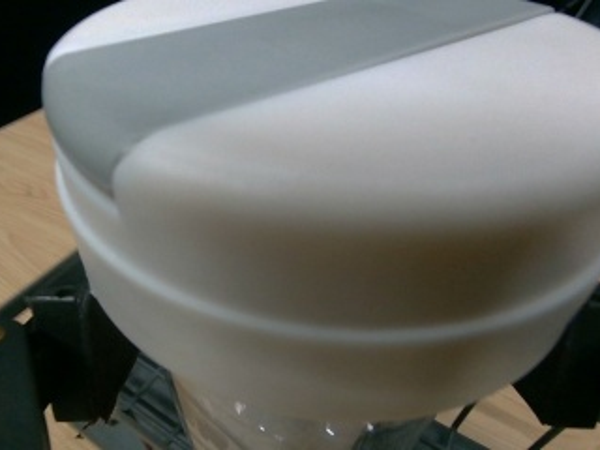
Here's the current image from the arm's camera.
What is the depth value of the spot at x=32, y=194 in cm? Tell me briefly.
36.9 cm.

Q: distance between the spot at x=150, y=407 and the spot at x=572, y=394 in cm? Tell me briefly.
About 20.2 cm, straight-line.

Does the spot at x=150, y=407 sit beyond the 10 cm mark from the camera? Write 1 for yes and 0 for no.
1

